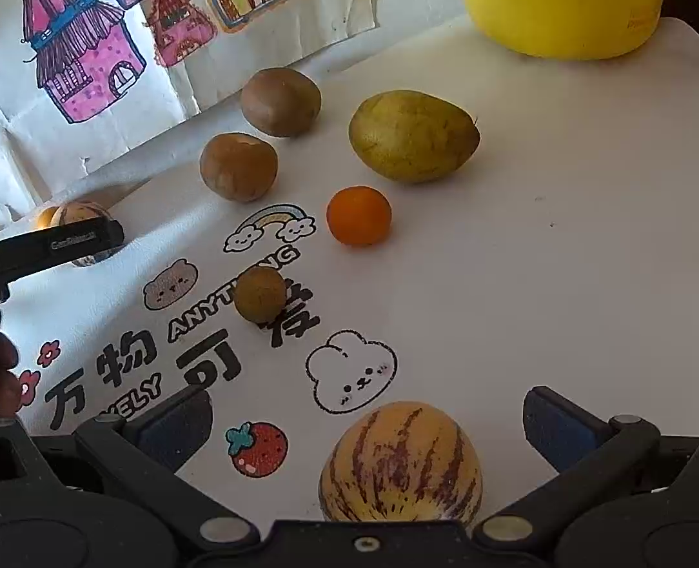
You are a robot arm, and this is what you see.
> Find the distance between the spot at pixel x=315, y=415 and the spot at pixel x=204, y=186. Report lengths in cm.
20.7 centimetres
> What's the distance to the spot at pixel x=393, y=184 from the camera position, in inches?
11.2 inches
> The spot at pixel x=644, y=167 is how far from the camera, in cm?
24.1 centimetres
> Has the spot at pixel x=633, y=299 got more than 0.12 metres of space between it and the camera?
yes
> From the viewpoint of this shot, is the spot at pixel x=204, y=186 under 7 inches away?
no
